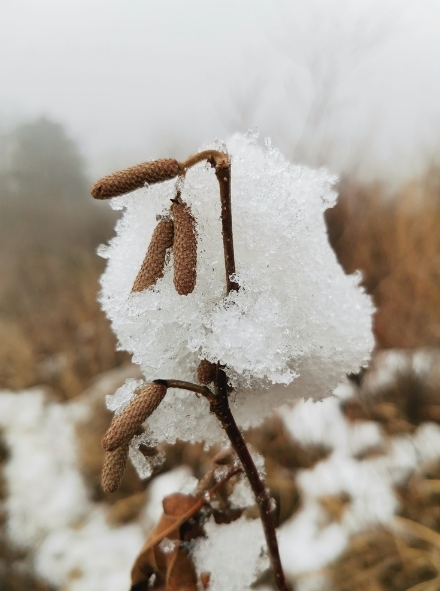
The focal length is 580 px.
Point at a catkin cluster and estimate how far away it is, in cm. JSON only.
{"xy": [126, 432], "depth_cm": 13.6}
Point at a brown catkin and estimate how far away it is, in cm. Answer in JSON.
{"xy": [184, 248], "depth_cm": 13.1}
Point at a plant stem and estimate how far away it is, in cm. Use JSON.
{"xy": [226, 221], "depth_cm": 13.5}
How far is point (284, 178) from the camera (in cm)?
16.2
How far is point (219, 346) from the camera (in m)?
0.142
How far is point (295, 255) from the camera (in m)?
0.162
